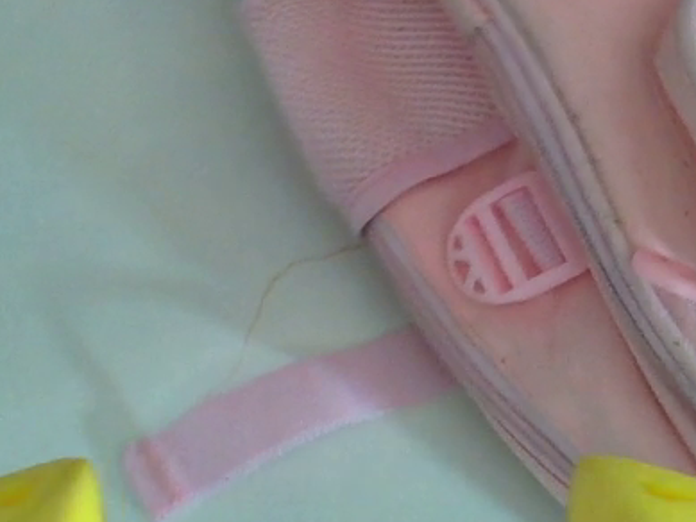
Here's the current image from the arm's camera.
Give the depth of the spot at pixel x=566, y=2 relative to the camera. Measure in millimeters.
184
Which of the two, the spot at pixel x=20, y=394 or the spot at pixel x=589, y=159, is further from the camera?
spot at pixel x=20, y=394
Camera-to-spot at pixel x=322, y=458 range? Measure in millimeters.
234
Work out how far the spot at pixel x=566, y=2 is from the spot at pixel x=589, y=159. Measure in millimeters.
43
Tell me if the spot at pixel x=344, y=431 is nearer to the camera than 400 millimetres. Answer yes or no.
Yes.
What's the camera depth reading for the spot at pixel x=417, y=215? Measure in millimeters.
218
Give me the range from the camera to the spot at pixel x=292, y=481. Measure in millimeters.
231
